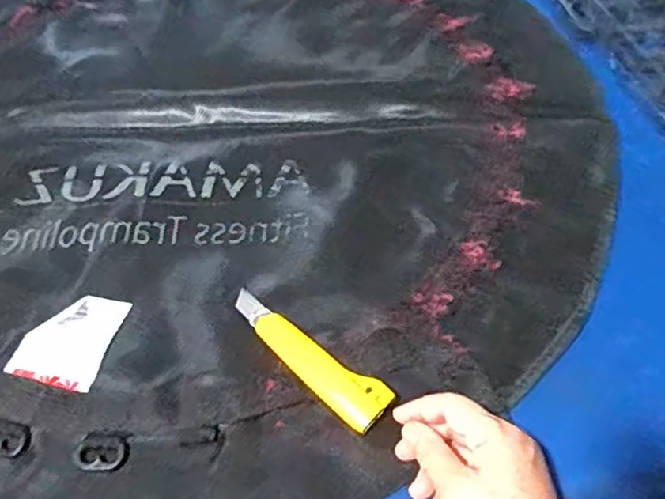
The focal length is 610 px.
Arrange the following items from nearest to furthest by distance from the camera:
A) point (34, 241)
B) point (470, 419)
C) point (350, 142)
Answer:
1. point (470, 419)
2. point (34, 241)
3. point (350, 142)

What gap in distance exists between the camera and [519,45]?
734 millimetres

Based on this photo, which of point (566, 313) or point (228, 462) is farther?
point (566, 313)

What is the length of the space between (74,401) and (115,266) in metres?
0.139

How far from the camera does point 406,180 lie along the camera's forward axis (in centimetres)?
62.7

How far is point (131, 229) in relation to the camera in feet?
1.984

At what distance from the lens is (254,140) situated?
2.222 feet

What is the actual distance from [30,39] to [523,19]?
0.674 meters

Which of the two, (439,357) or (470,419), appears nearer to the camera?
(470,419)

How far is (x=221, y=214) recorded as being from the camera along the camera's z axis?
0.612 m

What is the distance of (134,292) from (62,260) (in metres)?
0.088

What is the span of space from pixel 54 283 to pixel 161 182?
5.72 inches

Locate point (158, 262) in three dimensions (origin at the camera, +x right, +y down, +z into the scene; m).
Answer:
(-0.168, 0.013, 0.586)

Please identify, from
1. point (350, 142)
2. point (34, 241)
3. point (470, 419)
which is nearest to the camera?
point (470, 419)

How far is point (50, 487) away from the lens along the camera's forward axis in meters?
0.457

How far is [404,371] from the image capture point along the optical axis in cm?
49.1

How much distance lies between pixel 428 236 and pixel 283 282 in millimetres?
144

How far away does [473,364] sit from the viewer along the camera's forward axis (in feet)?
1.618

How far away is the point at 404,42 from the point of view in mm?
774

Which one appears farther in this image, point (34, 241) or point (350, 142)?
point (350, 142)

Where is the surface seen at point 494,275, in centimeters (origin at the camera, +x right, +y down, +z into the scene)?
(14.6, 2.4, 55.0)

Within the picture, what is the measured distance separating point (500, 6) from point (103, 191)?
53.9cm

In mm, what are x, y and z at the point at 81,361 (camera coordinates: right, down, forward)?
(-218, 97, 523)
